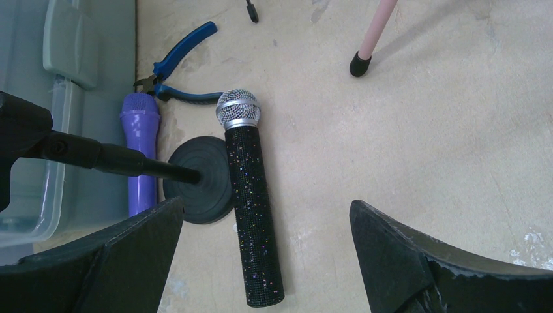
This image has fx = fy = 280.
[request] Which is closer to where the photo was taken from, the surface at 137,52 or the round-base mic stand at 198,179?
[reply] the round-base mic stand at 198,179
